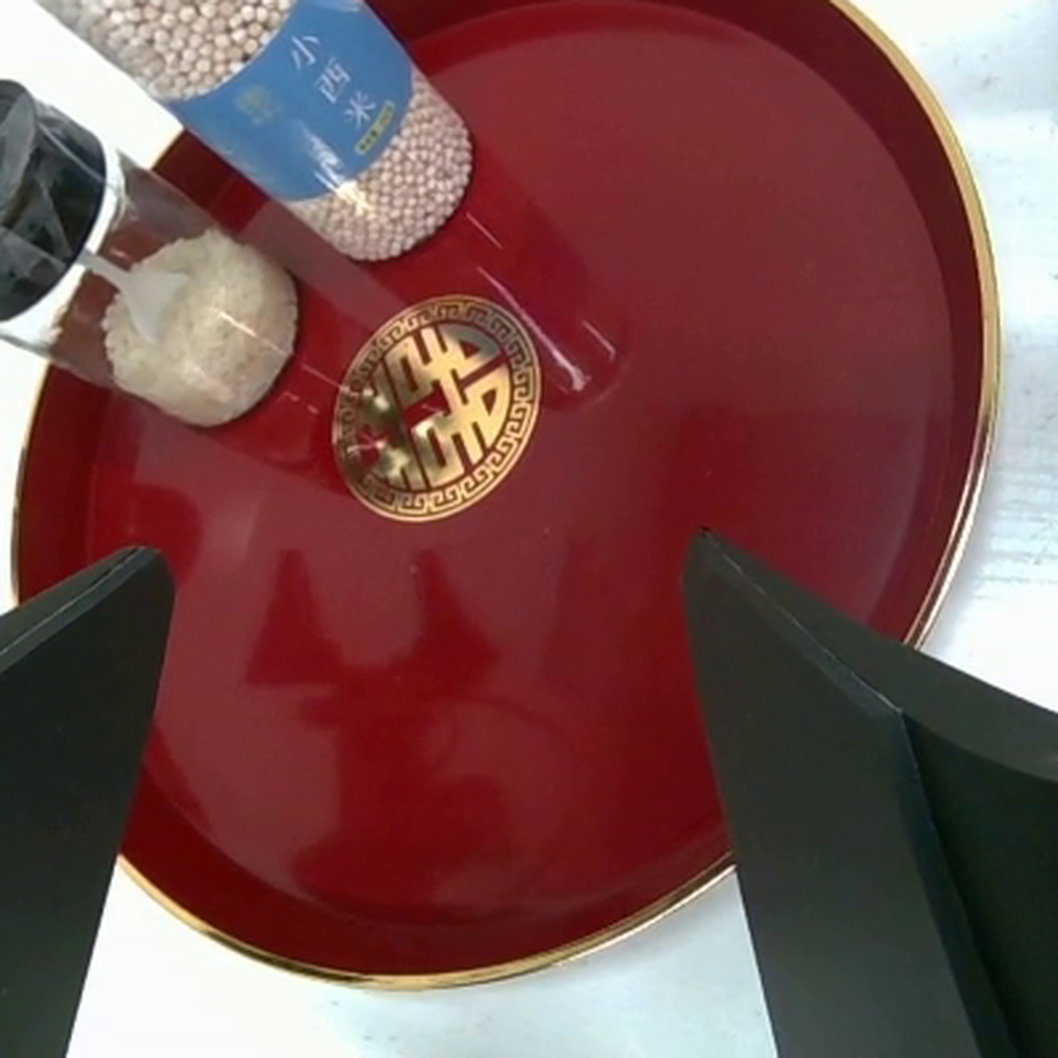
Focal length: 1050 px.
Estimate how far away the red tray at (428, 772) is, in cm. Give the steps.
True size ≈ 28.2 cm
Edges: (163, 899), (872, 30)
Apparent size = √((872 - 163)² + (899 - 30)²) = 1122 px
Depth = focal length · true size / apparent size = 1050 · 28.2 / 1122 = 26.4 cm
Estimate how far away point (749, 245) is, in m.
0.272
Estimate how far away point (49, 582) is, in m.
0.344
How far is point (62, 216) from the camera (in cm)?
26.7
